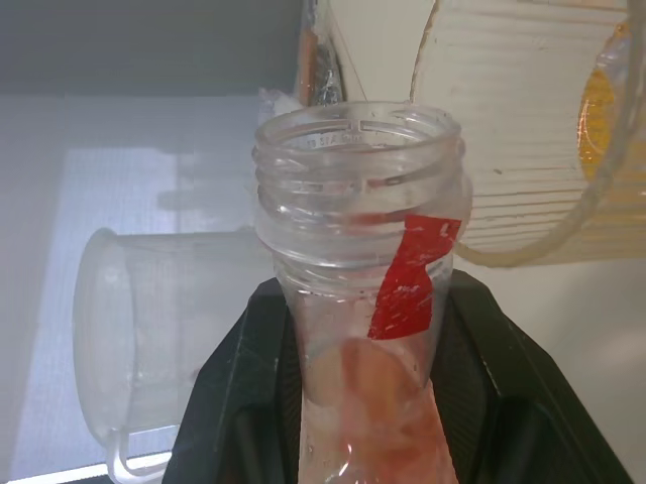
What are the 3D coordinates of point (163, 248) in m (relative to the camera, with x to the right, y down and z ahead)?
(-0.138, 0.008, 0.339)

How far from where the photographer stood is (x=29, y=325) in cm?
53.5

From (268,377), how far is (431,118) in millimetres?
55

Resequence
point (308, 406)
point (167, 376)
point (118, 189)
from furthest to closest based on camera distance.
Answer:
point (118, 189) > point (167, 376) > point (308, 406)

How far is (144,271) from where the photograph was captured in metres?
0.323

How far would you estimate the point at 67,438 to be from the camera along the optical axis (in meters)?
0.512

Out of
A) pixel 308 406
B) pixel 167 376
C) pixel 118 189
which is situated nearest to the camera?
pixel 308 406

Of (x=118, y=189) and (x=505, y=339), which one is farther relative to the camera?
(x=118, y=189)

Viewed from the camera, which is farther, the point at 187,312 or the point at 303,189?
the point at 187,312

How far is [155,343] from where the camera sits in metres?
0.313

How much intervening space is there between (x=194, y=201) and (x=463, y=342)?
756 millimetres

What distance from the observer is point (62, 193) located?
624 mm

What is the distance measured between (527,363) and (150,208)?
74.3 centimetres

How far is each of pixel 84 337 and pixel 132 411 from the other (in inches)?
2.75

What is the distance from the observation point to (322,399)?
0.077 meters

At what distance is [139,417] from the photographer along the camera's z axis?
1.021ft

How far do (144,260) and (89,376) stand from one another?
97mm

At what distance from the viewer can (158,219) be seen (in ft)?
2.360

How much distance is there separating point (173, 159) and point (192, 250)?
0.465m

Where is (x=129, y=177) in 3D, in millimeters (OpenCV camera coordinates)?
(-345, -109, 702)

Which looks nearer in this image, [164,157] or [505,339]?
[505,339]

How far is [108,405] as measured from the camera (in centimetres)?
30.2

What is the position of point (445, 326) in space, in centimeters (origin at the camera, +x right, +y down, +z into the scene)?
(2.3, 1.6, 7.3)
